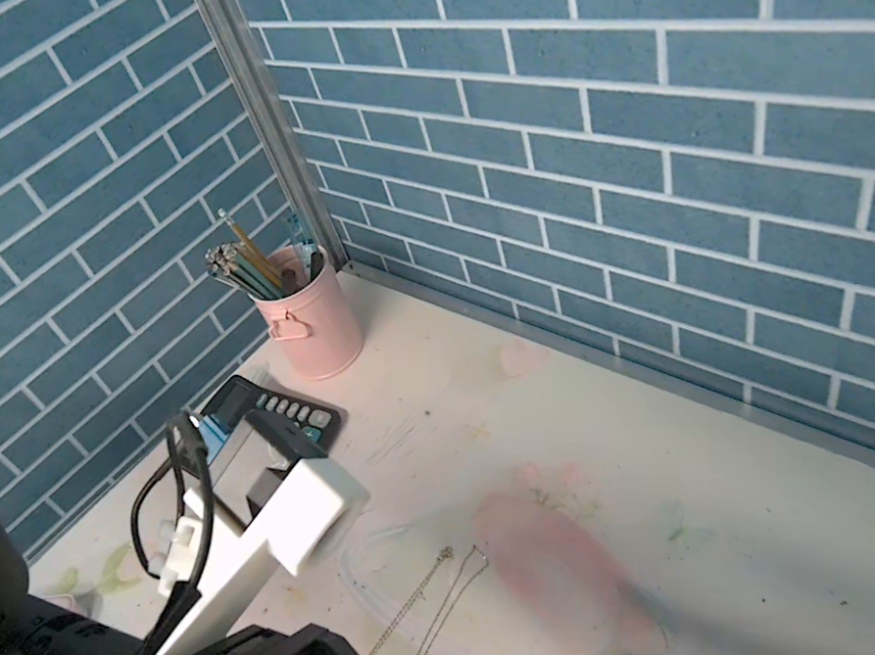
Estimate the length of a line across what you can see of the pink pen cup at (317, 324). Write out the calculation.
Real size ~ 8.7 cm
Edges: (279, 346), (350, 307)
Size in the image = sqrt((350 - 279)**2 + (346 - 307)**2) = 81 px
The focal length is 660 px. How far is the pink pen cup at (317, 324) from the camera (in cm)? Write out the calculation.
Depth = focal length * real size / size in the image = 660 * 8.7 / 81 = 70.9 cm
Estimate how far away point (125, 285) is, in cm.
76.6
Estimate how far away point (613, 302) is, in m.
0.618
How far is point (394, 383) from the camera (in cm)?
71.7
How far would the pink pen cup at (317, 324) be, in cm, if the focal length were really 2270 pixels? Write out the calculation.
Depth = focal length * real size / size in the image = 2270 * 8.7 / 81 = 243.8 cm
